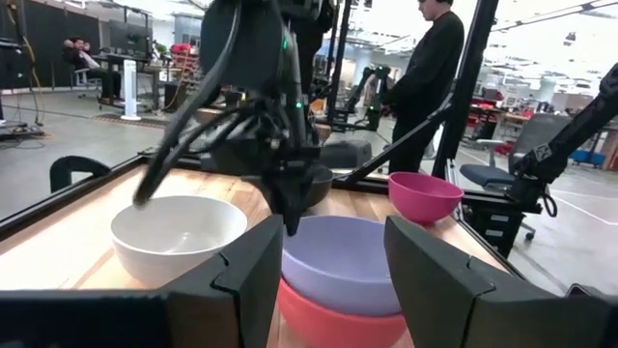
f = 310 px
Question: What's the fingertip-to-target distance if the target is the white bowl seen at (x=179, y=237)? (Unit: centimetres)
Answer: approx 39.8 centimetres

